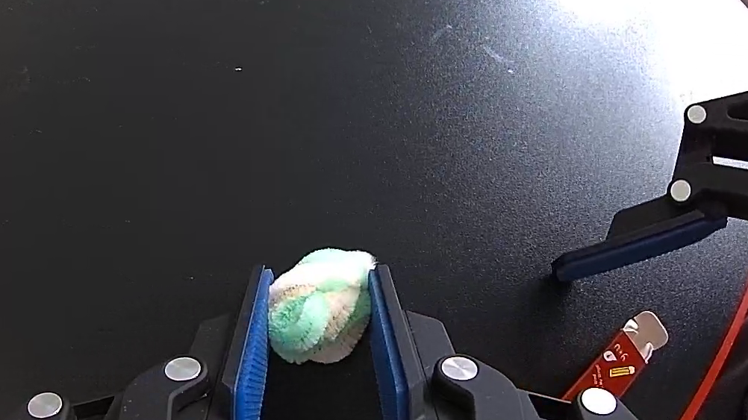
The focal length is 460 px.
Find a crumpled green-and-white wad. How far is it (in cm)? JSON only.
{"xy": [321, 305], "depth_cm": 10.7}
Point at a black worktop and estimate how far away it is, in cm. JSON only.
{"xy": [166, 54], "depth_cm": 16.8}
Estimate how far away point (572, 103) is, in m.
0.171
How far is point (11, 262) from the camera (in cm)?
12.5
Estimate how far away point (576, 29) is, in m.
0.194
